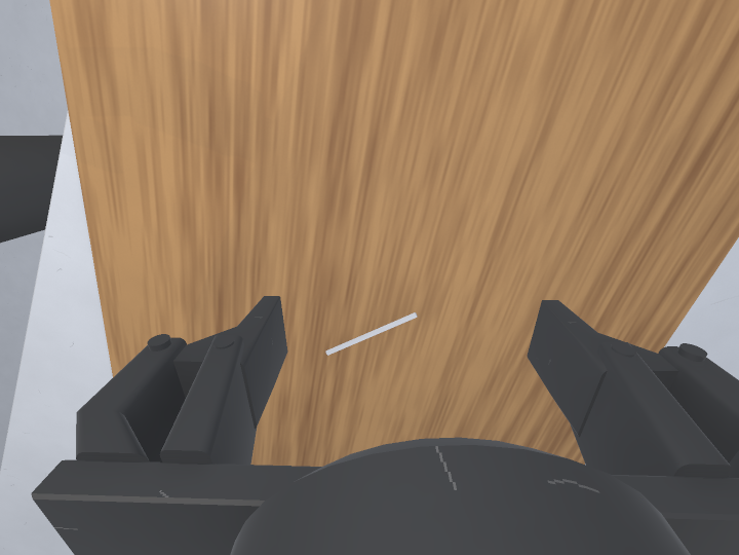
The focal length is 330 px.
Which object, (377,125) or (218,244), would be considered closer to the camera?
(377,125)

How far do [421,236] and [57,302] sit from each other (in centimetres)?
24.0

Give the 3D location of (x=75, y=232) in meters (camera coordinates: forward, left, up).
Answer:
(0.195, 0.176, 0.027)

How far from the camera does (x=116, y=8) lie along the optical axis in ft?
0.49

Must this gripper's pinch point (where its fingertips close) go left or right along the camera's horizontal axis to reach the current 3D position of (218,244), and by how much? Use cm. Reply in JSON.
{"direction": "left", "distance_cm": 10.2}

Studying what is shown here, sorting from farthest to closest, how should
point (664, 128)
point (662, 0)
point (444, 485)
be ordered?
point (664, 128) > point (662, 0) > point (444, 485)

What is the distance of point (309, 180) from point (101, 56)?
4.39 inches

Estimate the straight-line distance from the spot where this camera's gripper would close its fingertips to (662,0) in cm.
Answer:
18.5

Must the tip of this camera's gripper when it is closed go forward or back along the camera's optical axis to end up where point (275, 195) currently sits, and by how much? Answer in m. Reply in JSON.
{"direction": "forward", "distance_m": 0.078}

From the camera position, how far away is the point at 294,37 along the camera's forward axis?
5.97 inches

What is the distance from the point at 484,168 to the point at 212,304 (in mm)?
183

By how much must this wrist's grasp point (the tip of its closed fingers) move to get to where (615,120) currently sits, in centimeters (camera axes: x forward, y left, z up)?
(5.9, -11.1, 9.4)

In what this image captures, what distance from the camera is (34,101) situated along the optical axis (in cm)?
79.3

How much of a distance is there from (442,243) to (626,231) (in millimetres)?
104

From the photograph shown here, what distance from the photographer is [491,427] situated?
24.9 centimetres

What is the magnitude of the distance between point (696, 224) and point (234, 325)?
0.28 meters

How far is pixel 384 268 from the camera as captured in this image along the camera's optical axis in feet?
0.65

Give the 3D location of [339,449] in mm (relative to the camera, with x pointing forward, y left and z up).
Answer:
(262, 24, -138)

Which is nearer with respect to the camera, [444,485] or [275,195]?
[444,485]

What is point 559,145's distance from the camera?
0.551 feet

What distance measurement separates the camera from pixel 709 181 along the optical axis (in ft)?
0.57

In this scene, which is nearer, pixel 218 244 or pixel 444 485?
pixel 444 485

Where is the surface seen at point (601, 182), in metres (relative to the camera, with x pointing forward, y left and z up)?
(0.175, -0.125, 0.051)

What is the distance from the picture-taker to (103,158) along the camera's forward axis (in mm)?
175

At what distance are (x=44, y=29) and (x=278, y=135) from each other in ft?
3.32

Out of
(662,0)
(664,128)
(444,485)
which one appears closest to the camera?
(444,485)

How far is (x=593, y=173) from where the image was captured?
173 mm
